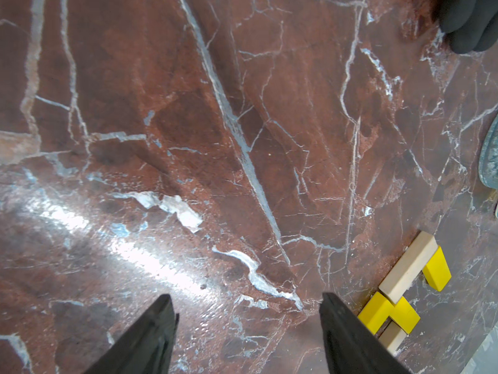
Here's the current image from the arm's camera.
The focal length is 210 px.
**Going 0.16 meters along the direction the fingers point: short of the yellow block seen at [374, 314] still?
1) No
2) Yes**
1

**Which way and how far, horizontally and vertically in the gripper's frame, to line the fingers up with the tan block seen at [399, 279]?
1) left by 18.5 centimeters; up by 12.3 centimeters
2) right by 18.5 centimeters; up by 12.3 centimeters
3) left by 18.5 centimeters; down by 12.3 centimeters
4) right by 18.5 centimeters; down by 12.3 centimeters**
4

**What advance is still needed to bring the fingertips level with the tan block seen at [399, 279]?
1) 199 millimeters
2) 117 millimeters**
2

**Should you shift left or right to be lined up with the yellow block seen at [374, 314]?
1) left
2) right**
2

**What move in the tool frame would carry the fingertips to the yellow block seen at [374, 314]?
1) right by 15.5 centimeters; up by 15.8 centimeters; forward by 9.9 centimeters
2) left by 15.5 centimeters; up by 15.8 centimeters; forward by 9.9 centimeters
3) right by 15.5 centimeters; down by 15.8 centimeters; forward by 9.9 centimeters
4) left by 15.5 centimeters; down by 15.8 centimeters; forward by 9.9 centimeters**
3

